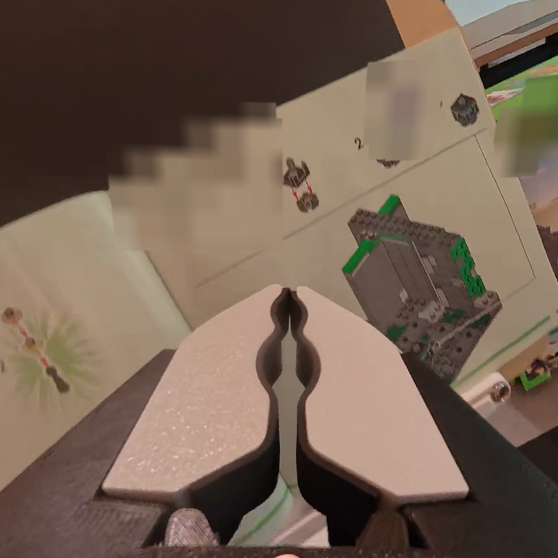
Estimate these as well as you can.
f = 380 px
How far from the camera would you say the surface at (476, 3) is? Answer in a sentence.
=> The distance from the camera to the surface at (476, 3) is 428.7 cm.
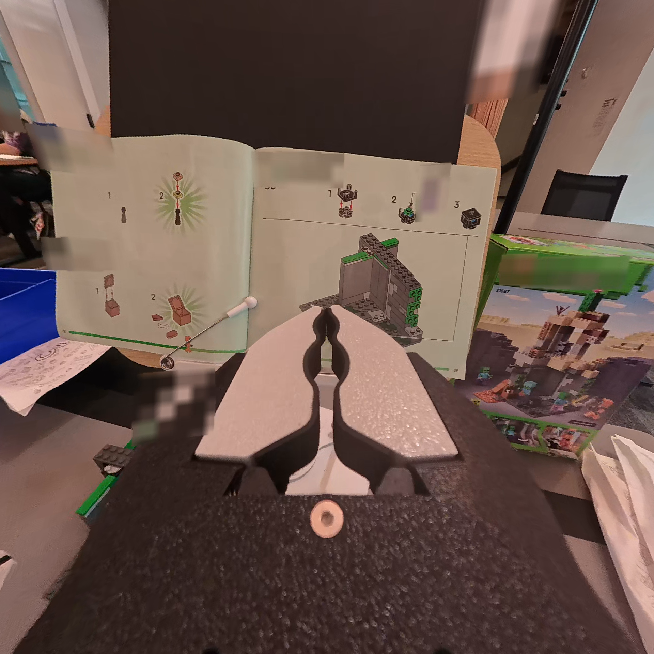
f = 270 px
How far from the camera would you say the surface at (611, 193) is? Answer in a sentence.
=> The distance from the camera to the surface at (611, 193) is 190.6 cm.
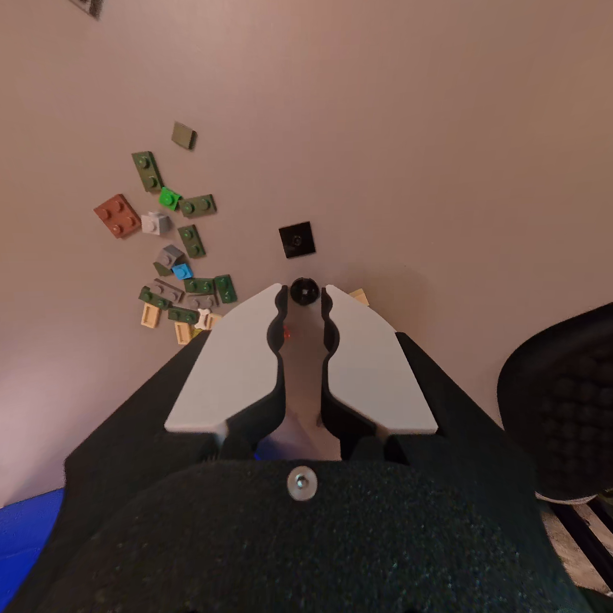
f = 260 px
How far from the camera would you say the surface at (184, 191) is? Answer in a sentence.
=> The distance from the camera to the surface at (184, 191) is 12.5 cm.
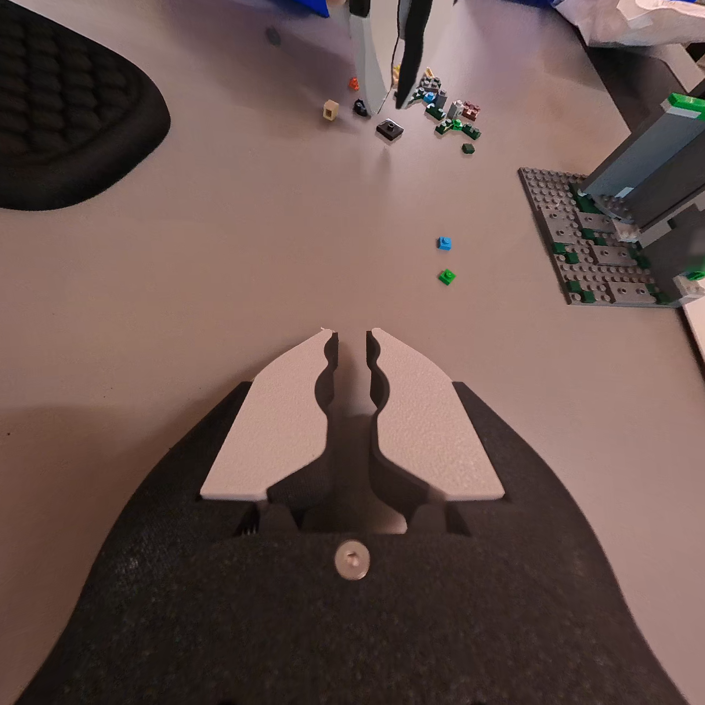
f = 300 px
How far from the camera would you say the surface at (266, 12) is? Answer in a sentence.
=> The distance from the camera to the surface at (266, 12) is 26.4 cm.
